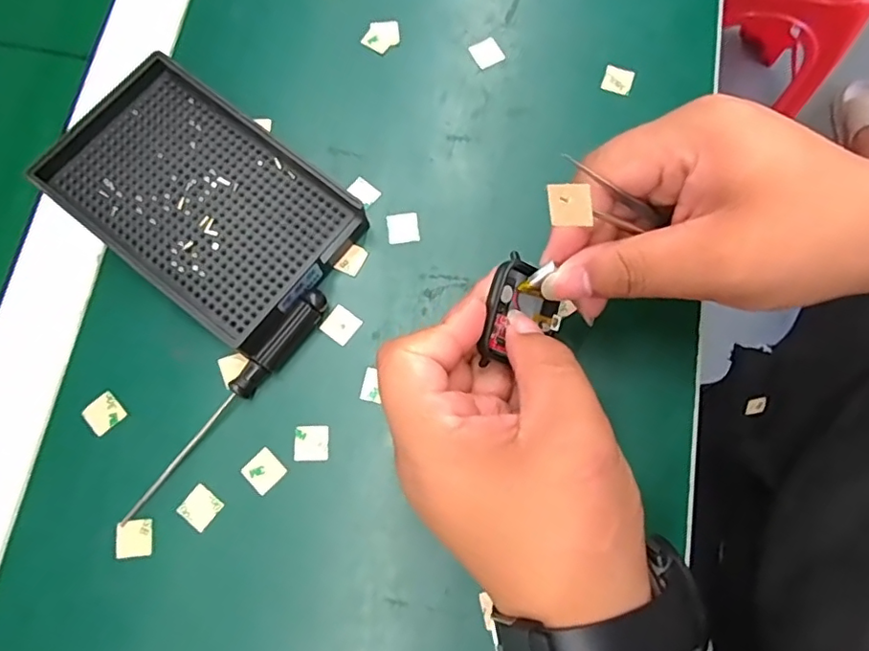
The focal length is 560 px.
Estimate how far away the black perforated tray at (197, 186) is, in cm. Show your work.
Edge pixels: (99, 101), (316, 286)
True size parallel to the image plane: about 14.0 cm
Size in pixels = sqrt((316 - 99)^2 + (286 - 101)^2) = 285 px
Depth = focal length * true size / size in pixels = 560 * 14.0 / 285 = 27.5 cm
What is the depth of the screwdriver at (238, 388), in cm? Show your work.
Edge pixels: (323, 294), (123, 526)
True size parallel to the image plane: about 14.0 cm
Size in pixels = sqrt((323 - 123)^2 + (526 - 294)^2) = 306 px
Depth = focal length * true size / size in pixels = 560 * 14.0 / 306 = 25.6 cm
